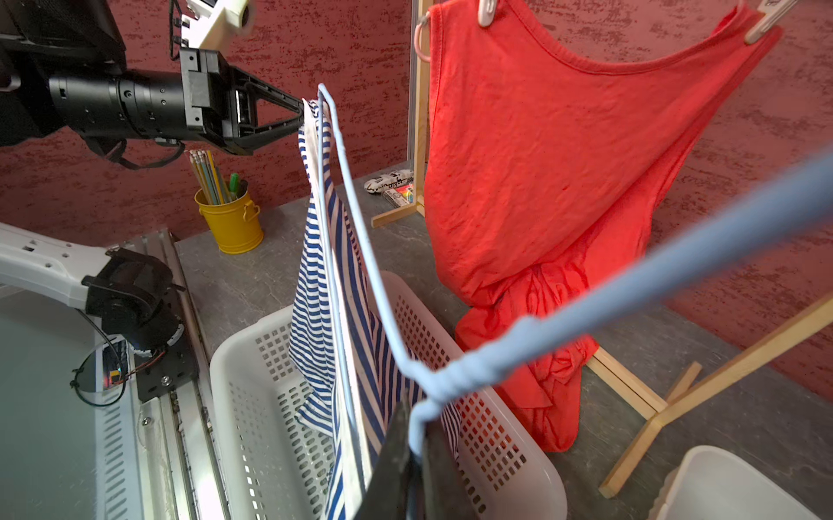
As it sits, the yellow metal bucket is 4.2 inches tall.
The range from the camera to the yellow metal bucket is 23.4 inches.
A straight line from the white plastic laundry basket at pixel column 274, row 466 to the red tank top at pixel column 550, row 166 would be 18.1 inches long.
